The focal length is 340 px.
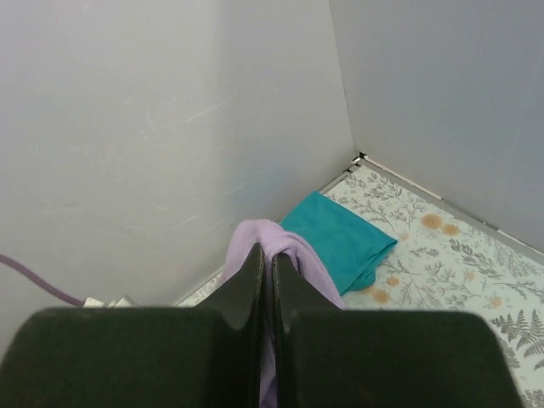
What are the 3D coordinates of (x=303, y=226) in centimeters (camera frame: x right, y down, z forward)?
(7.1, 4.2, 75.1)

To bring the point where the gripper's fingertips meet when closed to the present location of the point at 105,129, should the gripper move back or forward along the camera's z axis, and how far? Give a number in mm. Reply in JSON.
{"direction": "forward", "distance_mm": 377}

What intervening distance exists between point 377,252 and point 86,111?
55.5 centimetres

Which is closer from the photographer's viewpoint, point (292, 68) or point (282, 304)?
point (282, 304)

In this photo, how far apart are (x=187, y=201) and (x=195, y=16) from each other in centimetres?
33.6

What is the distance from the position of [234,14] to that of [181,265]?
518mm

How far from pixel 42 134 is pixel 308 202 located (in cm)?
53.0

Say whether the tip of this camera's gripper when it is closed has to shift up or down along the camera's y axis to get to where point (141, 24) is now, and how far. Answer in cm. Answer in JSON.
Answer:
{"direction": "up", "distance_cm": 28.7}

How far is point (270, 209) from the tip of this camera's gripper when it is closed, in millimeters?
682

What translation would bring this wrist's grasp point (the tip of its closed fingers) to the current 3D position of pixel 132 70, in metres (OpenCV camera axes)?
(-0.213, -0.228, 0.357)

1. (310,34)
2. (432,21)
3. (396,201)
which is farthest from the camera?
(396,201)

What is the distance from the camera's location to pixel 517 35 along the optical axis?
0.42m

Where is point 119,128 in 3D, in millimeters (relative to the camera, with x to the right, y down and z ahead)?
(-248, -128, 538)

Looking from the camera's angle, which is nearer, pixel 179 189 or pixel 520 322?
pixel 520 322

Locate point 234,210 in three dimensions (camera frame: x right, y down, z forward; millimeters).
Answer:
(-87, 6, 766)

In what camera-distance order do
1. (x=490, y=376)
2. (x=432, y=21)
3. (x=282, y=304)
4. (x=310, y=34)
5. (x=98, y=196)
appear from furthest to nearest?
(x=310, y=34) → (x=98, y=196) → (x=432, y=21) → (x=282, y=304) → (x=490, y=376)

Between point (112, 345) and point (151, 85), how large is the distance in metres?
0.57

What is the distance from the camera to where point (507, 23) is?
1.396 feet

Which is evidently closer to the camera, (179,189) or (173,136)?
(173,136)

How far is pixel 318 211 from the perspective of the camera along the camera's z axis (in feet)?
2.51

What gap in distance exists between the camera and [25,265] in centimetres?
56.0

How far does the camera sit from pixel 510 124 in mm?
504

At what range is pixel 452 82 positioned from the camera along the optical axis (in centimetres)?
54.0

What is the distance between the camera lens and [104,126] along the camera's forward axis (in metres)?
0.52

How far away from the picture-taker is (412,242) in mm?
674

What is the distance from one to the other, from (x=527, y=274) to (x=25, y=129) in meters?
0.82

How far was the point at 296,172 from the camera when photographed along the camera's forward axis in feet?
2.69
